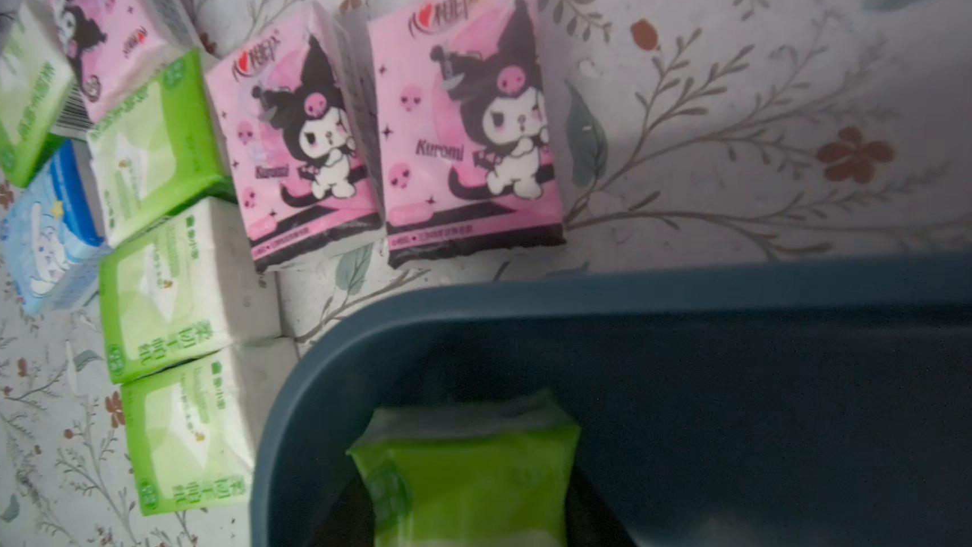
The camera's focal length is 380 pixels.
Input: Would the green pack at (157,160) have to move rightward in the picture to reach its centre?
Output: Yes
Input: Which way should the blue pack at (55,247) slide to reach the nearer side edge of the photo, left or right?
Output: Left
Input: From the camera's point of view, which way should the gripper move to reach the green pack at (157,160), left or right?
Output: Left
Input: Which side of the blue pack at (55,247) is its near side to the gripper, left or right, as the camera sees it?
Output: Right
